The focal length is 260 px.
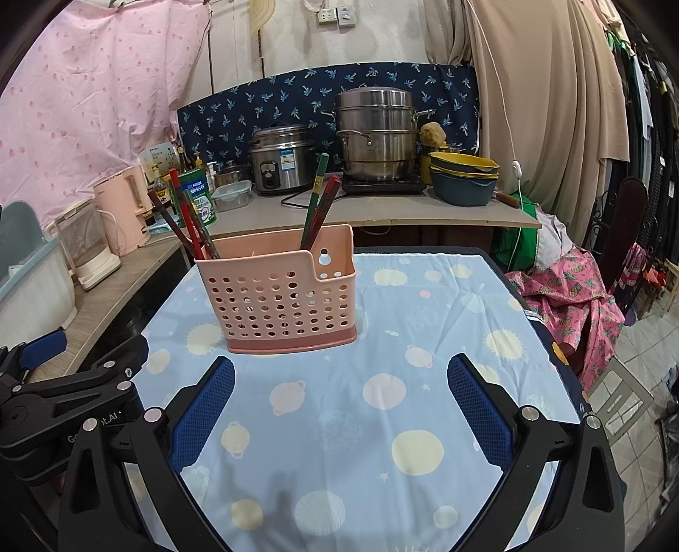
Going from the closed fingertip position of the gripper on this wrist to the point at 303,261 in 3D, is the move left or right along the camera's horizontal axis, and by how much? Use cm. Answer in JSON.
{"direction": "left", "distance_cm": 4.1}

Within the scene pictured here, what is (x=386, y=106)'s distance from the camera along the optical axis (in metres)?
0.659

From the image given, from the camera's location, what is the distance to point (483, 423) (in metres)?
0.074

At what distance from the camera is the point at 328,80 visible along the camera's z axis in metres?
0.880

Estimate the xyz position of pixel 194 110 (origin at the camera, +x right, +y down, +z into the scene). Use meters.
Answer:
(-0.728, -0.865, 0.936)

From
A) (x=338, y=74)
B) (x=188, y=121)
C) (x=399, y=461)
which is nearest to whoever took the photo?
(x=399, y=461)

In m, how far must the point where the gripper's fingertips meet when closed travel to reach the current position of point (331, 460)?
0.164

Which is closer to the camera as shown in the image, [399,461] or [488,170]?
[399,461]

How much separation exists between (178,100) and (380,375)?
1.479 metres

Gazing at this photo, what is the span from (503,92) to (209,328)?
129.0 centimetres

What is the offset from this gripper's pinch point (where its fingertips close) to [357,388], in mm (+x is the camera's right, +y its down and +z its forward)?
(18, 83, 160)

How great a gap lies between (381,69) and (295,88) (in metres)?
0.387

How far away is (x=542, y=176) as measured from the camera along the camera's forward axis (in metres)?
0.904

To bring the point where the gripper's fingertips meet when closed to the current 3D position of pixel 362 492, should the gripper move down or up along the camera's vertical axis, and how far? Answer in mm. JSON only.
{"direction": "down", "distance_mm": 156}

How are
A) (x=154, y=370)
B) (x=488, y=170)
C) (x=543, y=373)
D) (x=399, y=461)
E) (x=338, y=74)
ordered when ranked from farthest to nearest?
(x=338, y=74)
(x=488, y=170)
(x=154, y=370)
(x=543, y=373)
(x=399, y=461)

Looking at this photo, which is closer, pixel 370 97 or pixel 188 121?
pixel 370 97

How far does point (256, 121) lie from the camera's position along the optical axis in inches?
39.43

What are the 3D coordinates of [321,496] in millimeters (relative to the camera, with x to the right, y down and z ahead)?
(-18, 197, 187)

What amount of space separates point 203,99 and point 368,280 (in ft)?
4.028

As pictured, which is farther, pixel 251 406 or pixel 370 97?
pixel 370 97

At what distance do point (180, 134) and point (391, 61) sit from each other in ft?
3.652

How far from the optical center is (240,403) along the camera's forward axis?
10.87 inches

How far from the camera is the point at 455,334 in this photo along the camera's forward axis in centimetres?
34.7

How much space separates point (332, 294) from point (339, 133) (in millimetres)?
693

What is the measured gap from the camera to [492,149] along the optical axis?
35.32 inches

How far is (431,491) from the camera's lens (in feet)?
0.594

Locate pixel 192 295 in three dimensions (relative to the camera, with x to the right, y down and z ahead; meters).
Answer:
(-0.288, 0.020, 0.454)
